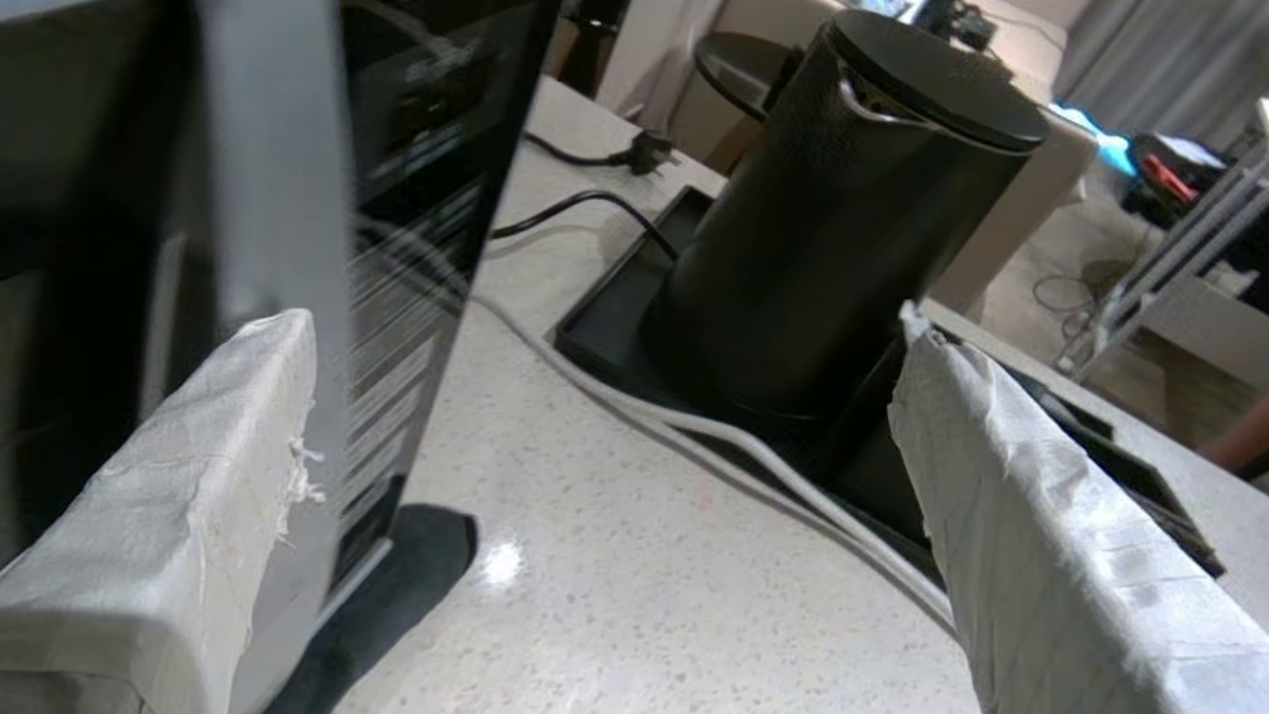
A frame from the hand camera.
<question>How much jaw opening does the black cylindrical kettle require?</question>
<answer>Close to 11.5 centimeters.</answer>
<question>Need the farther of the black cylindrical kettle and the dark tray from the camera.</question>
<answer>The dark tray is farther.</answer>
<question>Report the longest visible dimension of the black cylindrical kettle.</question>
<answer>close to 21.6 centimeters</answer>
